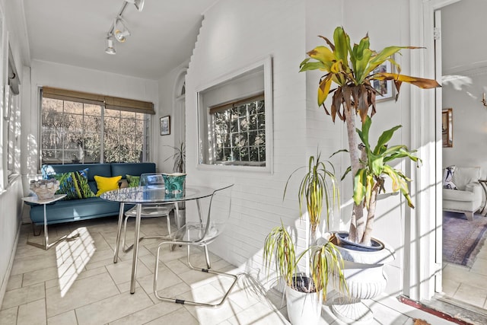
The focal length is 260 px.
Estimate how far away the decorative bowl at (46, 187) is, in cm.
303.2
